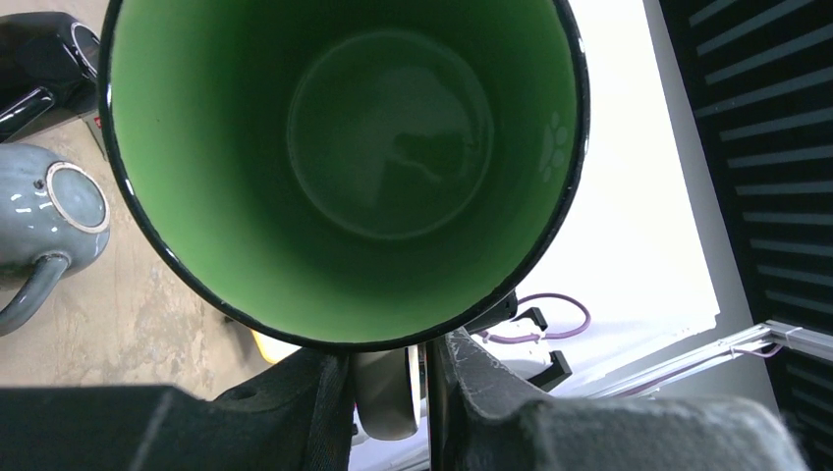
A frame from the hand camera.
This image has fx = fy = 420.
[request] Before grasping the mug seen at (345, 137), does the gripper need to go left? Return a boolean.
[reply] true
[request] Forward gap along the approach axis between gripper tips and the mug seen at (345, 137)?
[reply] ~5.6 centimetres
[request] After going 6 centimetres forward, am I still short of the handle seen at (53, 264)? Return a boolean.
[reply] true
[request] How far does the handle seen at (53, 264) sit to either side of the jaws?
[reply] left 23.0 centimetres
